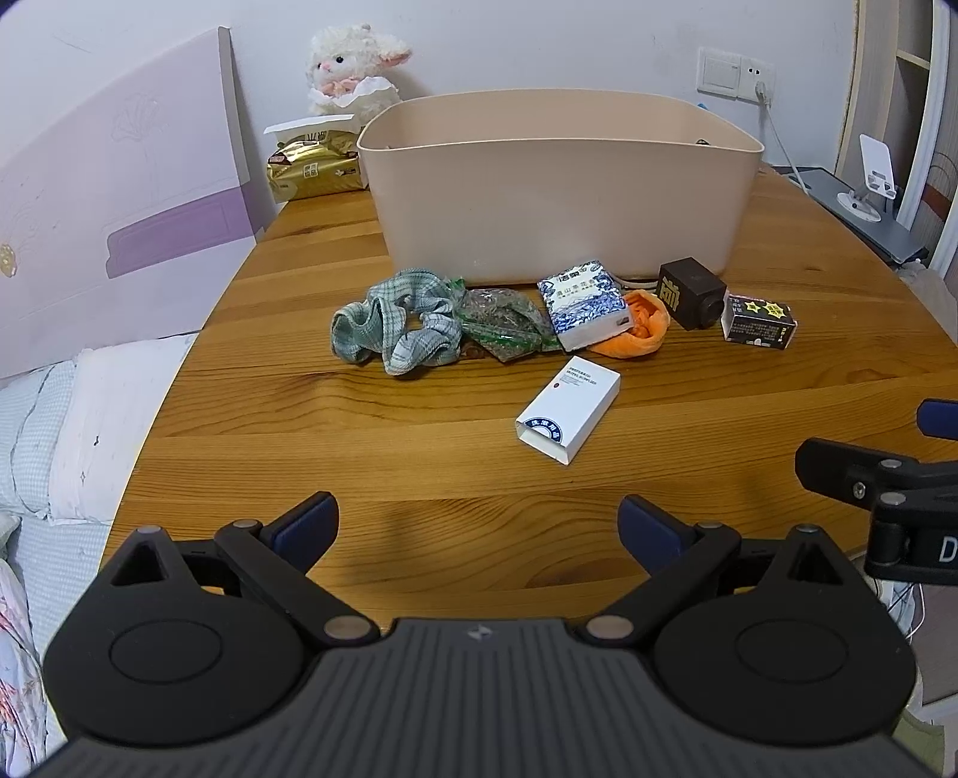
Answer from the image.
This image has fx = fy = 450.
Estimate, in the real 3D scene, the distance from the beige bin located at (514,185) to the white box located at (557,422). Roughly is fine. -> 6 inches
